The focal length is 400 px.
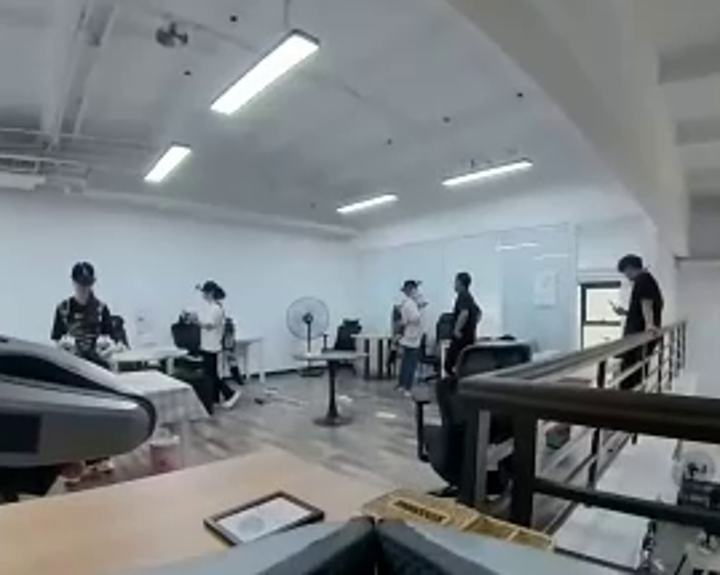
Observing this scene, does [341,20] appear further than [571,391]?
Yes

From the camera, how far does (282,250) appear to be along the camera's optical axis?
282.61 inches

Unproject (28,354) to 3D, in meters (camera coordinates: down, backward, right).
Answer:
(0.033, -0.187, -0.184)

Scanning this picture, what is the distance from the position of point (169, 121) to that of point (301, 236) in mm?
2967

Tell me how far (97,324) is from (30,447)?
4.001 meters

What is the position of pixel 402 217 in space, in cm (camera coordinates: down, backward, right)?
(-112.3, -644.4, 68.1)

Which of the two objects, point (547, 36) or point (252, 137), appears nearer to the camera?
point (547, 36)

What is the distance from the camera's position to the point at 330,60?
396.8 cm

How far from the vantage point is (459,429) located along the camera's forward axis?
1.812m

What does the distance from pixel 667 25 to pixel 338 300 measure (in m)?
6.140

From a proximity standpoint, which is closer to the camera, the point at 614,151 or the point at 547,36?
the point at 547,36

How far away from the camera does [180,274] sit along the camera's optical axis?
245.26 inches

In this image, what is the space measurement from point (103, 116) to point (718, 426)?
246.49 inches

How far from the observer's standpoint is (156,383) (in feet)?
7.778

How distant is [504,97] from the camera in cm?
456.8

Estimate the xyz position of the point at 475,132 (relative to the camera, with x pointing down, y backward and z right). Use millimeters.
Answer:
(-2256, -5567, 1633)

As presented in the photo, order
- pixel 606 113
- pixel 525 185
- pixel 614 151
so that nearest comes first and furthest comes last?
pixel 606 113 < pixel 614 151 < pixel 525 185

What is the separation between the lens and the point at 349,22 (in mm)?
3384

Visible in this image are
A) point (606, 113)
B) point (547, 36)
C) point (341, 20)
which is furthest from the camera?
point (341, 20)

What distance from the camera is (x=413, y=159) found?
21.093ft

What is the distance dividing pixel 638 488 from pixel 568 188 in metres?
4.289

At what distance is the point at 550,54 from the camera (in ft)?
4.534

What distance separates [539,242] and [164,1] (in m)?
5.155
